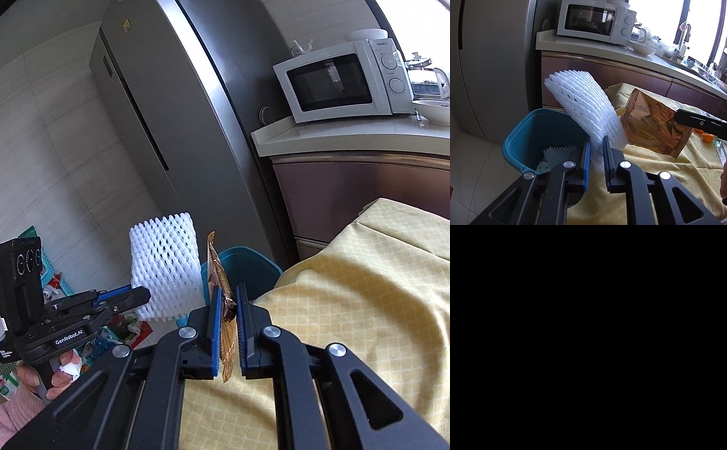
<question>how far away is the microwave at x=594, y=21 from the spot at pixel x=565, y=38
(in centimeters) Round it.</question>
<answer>Around 20 centimeters</answer>
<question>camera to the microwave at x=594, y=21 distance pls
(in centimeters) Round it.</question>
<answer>Around 61 centimeters</answer>
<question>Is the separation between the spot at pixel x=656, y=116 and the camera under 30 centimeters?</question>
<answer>Yes</answer>
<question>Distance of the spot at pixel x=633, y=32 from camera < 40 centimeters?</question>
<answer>No</answer>
